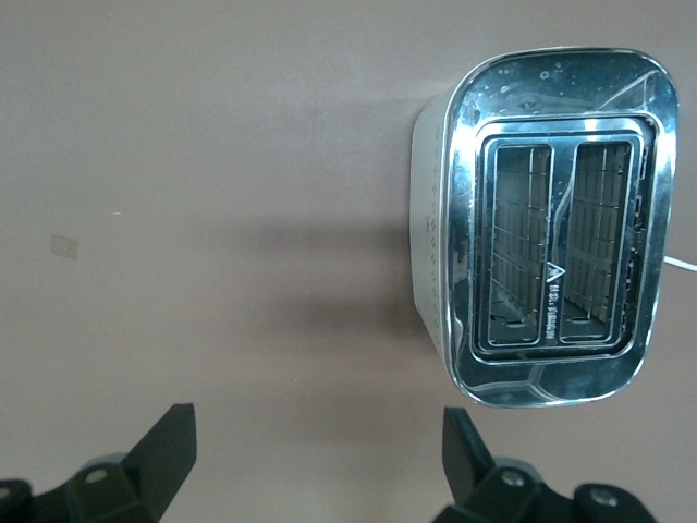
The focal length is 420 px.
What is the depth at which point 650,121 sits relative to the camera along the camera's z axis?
0.267 meters

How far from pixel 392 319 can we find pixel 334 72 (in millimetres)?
276

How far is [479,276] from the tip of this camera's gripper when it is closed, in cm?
16.8

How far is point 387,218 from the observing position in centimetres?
46.5

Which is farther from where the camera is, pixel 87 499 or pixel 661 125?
pixel 661 125

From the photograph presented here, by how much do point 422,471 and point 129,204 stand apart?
18.85 inches

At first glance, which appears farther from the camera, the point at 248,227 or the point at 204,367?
the point at 204,367

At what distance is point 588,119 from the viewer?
0.871 ft

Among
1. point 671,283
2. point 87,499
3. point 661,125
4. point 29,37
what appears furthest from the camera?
point 671,283

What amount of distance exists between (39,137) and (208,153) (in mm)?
179

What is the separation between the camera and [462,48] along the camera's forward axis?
1.402 ft

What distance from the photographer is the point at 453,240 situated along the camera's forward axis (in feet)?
0.944

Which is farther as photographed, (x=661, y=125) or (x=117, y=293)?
(x=117, y=293)

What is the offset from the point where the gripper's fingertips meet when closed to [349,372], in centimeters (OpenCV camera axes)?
(0.8, 7.1, 34.3)

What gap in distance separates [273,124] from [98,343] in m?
0.330

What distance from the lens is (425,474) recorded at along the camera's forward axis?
54.1cm

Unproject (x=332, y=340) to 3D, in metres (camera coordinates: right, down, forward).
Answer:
(-0.022, 0.091, 0.497)

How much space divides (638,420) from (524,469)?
0.549 metres

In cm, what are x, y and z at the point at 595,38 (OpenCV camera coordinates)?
(25.0, -23.0, 42.7)

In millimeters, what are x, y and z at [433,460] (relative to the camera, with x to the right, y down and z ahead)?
(106, 252, 536)

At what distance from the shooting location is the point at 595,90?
26.2 cm

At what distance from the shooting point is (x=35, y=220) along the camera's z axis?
46.1 centimetres

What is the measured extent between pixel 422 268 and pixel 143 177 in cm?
31.2

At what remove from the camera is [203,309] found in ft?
1.599

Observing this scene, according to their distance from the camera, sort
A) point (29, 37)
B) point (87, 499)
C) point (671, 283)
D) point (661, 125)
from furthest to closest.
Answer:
point (671, 283) → point (29, 37) → point (661, 125) → point (87, 499)

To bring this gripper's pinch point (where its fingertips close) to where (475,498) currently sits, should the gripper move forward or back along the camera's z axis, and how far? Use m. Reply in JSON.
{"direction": "back", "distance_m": 0.065}

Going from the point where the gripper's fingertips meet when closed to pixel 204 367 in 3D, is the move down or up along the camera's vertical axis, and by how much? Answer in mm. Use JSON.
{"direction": "down", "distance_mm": 66}
